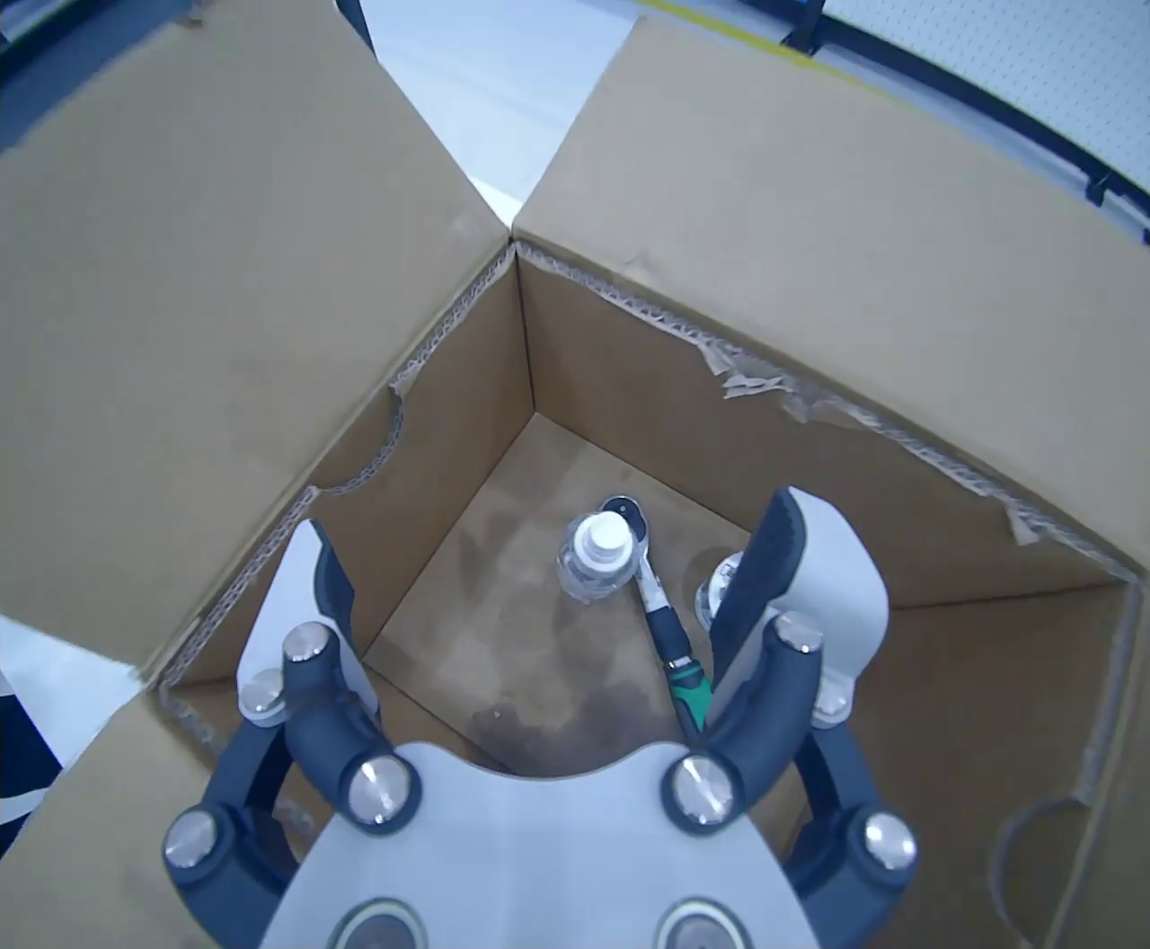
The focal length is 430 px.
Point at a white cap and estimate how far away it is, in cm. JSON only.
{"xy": [605, 542], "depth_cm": 20.7}
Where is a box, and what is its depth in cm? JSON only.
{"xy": [265, 311], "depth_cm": 14.2}
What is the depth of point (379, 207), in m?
0.154
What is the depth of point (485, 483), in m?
0.316
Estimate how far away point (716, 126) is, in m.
0.170
